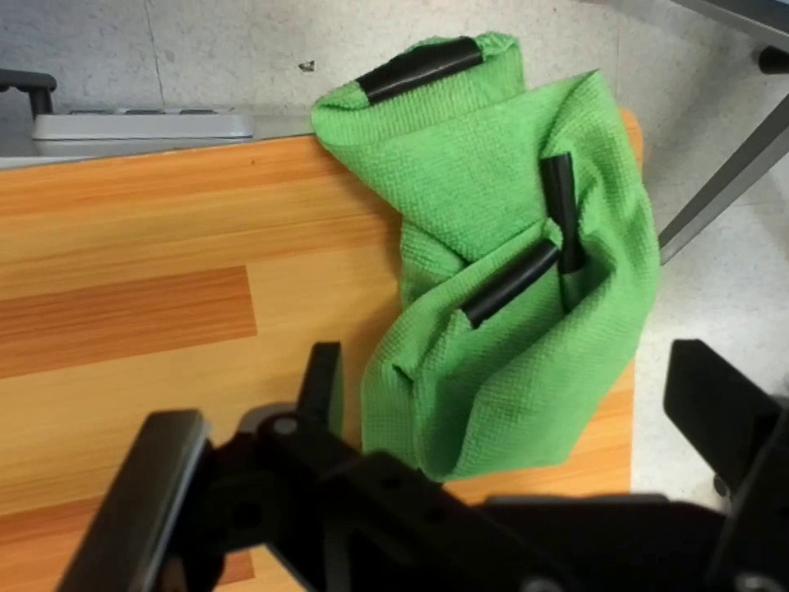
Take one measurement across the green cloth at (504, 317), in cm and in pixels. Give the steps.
Real size ≈ 16.3 cm
Edge pixels: (466, 69), (528, 466)
Size in the image = √((528 − 466)² + (466 − 69)²) = 402 px
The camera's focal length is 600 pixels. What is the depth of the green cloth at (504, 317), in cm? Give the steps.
Depth = focal length × real size / size in the image = 600 × 16.3 / 402 = 24.3 cm
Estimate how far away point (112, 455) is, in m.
0.265
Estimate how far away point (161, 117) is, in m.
0.349
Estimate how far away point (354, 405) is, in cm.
28.0
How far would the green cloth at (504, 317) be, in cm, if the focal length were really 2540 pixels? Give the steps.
Depth = focal length × real size / size in the image = 2540 × 16.3 / 402 = 103.0 cm
